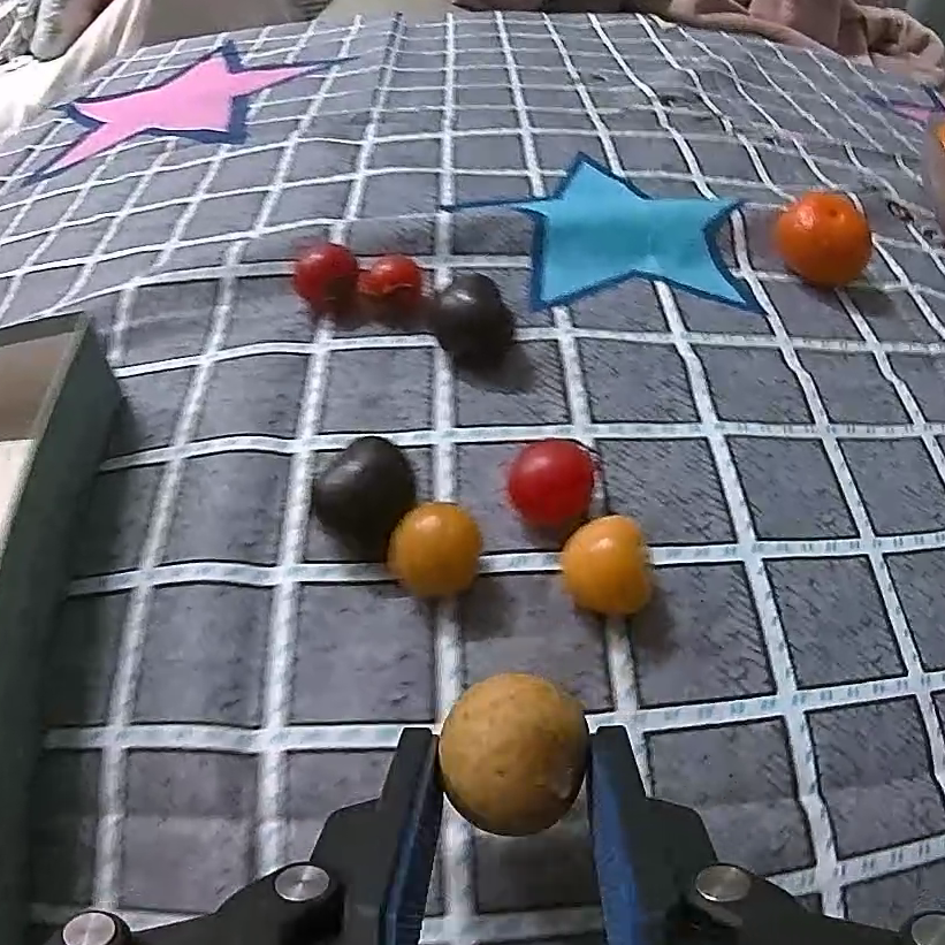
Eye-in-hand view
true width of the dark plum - 23mm
